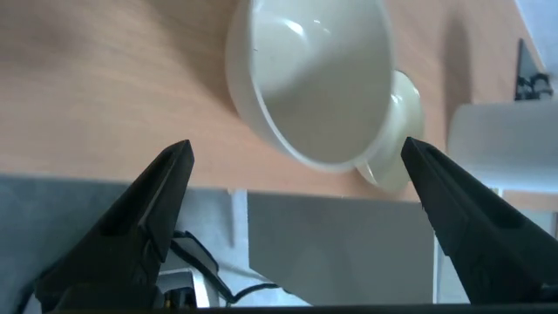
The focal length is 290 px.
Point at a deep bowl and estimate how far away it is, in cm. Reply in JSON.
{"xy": [323, 78], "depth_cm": 23.9}
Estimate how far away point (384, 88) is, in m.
0.221
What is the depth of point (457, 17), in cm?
52.0
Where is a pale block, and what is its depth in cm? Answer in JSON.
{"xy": [501, 131], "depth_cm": 43.0}
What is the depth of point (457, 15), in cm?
52.1
